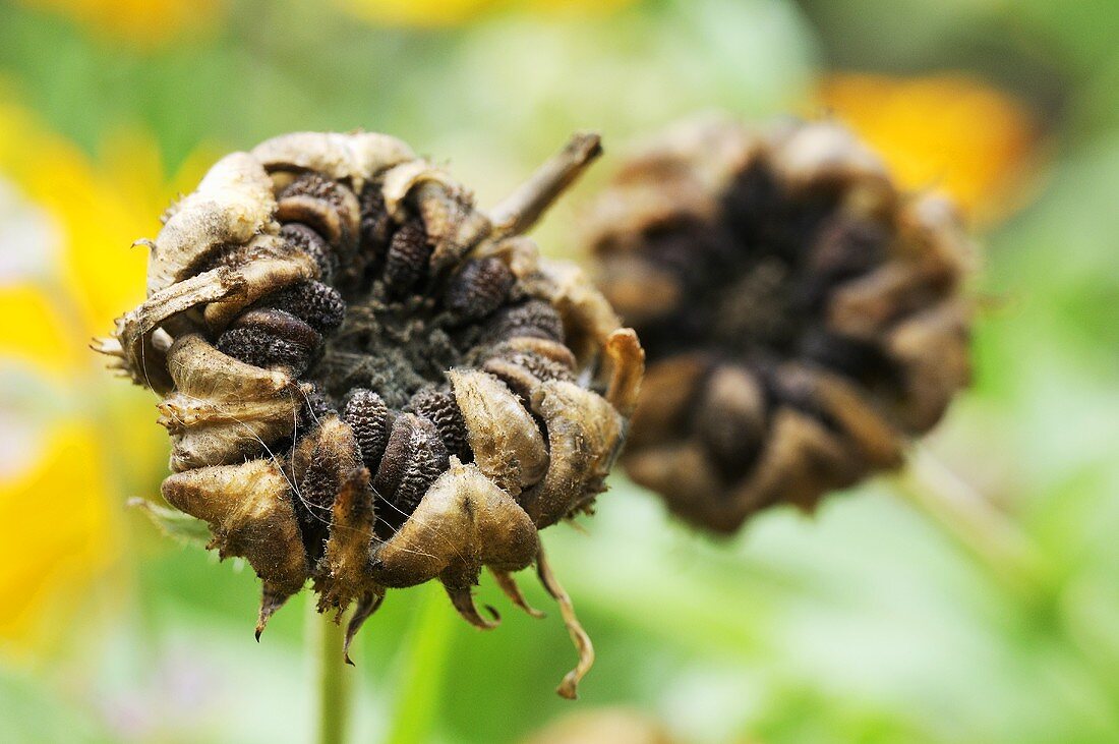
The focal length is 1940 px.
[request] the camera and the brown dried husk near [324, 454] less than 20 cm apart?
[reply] yes
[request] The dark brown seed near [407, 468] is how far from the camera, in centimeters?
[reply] It's 9.3 cm away.
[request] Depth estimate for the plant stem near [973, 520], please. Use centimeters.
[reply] About 14.4 cm.
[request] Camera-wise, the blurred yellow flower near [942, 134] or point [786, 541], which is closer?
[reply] It looks like point [786, 541] is nearer.
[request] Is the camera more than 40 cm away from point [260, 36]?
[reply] no
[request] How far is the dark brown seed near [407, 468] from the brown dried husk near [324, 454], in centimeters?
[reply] 0.4 cm
